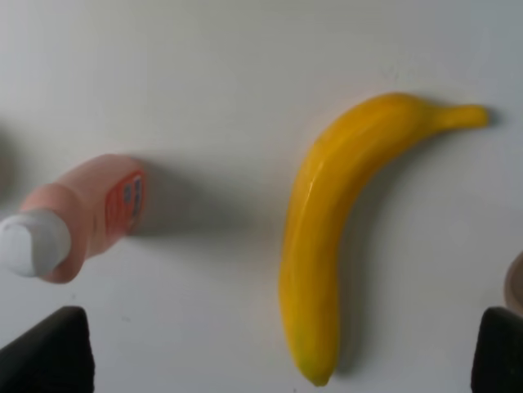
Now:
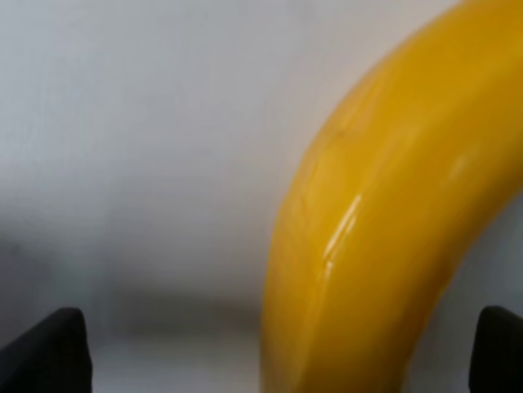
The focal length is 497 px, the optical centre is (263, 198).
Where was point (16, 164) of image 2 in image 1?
[175, 144]
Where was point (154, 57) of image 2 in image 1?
[236, 104]
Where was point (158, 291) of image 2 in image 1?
[226, 207]
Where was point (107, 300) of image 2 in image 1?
[202, 210]
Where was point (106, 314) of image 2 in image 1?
[201, 217]
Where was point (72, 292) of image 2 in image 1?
[188, 205]
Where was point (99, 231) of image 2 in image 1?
[204, 176]
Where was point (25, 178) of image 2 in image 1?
[178, 150]
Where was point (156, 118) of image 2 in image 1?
[234, 128]
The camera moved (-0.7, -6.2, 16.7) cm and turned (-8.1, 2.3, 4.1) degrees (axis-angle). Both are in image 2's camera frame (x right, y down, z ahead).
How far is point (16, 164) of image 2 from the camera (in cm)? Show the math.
Same point in image 1: (175, 144)
Lens distortion: small
Corrected for the turn = (175, 144) rotated by (8.1, -2.3, -4.1) degrees = (145, 78)
Disparity in x = 145 - 16 = 129 px
Pixels from centre = 145 - 263 = -118 px
Depth = (focal length * move right - pixels from centre * move ahead) / disparity = (497 * (-0.7) - (-118) * 16.7) / 129 = (-347.9 - (-1970.6)) / 129 = 1622.7 / 129 = 12.6 cm
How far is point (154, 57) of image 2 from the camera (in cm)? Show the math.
Same point in image 1: (236, 104)
Lens distortion: small
Corrected for the turn = (236, 104) rotated by (8.1, -2.3, -4.1) degrees = (205, 31)
Disparity in x = 205 - 154 = 51 px
Pixels from centre = 205 - 263 = -58 px
Depth = (focal length * move right - pixels from centre * move ahead) / disparity = (497 * (-0.7) - (-58) * 16.7) / 51 = (-347.9 - (-968.6)) / 51 = 620.7 / 51 = 12.2 cm
